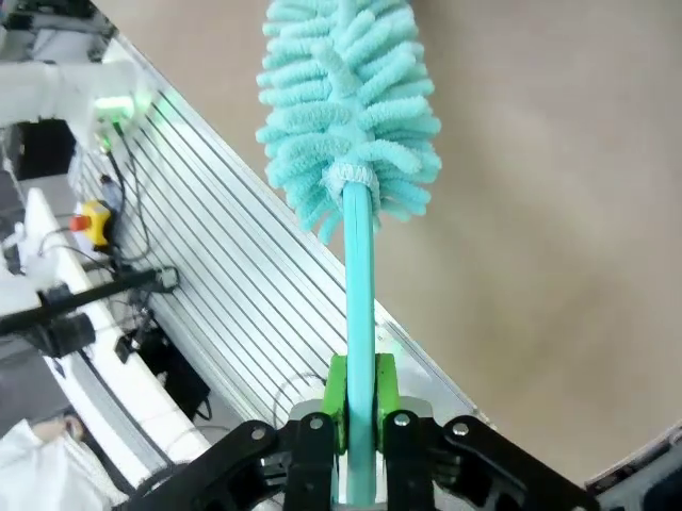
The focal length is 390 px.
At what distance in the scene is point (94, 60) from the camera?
5.607ft

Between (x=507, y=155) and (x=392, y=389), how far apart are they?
246mm

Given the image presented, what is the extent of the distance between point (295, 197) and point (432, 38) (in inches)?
9.67

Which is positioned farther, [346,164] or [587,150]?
[587,150]

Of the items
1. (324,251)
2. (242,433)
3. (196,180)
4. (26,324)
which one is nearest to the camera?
(242,433)

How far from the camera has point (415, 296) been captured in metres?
0.36

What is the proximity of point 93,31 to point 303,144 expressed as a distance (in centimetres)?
235.4

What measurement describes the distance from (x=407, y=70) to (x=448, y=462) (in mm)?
132

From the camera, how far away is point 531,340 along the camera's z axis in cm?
31.7

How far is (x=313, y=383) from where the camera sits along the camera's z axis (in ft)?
2.00

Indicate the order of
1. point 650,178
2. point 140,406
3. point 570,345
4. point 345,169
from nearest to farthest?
1. point 345,169
2. point 650,178
3. point 570,345
4. point 140,406

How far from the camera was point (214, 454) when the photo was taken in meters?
0.09

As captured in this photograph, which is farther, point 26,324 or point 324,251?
point 324,251

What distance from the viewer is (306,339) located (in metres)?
0.60

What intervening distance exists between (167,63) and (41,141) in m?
1.89

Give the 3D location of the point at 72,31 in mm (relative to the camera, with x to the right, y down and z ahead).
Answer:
(-1478, -1291, 1469)

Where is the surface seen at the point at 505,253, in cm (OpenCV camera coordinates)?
(14.3, -0.9, 31.0)

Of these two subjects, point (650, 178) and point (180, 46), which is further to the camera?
point (180, 46)

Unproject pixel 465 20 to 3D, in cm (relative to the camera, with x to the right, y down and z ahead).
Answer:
(10.7, -20.8, 27.0)

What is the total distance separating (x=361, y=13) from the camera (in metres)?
0.13

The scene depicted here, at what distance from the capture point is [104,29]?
1.60 metres

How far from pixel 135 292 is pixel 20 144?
1.75 m

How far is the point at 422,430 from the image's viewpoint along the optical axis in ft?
0.33
